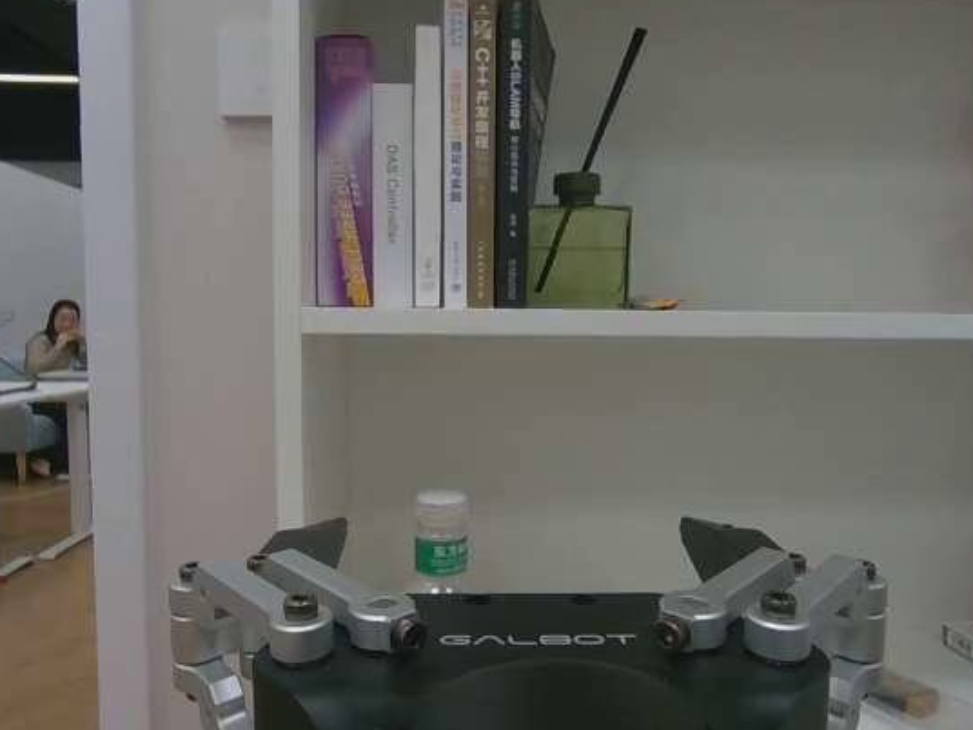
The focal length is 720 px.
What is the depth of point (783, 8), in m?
0.724
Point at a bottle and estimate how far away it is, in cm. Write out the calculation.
Location: (442, 511)
Edges: (415, 540), (467, 544)
Apparent span = √((467 - 415)² + (544 - 540)²) = 52 px
True span ≈ 4.0 cm
Distance from the camera = focal length · true span / apparent span = 720 · 4.0 / 52 = 55.4 cm
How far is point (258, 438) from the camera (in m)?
0.739
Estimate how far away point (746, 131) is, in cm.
73.3
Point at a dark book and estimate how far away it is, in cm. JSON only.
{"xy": [525, 59], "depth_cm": 53.6}
